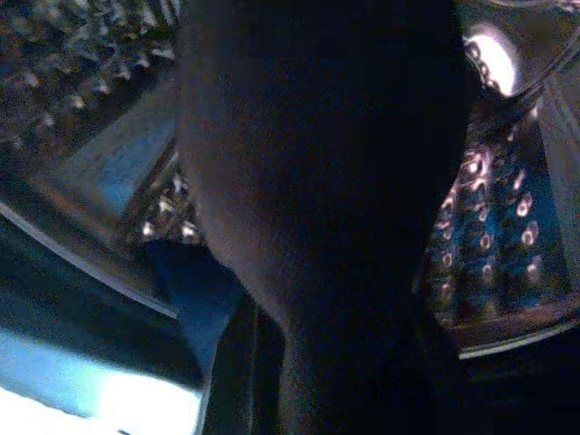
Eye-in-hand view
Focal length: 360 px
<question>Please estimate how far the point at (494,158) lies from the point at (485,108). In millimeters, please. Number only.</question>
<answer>64</answer>
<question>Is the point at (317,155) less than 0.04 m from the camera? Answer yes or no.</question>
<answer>No.</answer>
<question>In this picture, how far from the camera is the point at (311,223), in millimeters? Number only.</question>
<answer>70</answer>
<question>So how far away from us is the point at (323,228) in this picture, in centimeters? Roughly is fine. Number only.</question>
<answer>7</answer>
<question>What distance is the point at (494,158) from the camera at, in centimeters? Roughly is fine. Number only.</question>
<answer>37</answer>
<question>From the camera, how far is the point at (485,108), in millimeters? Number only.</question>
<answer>396</answer>
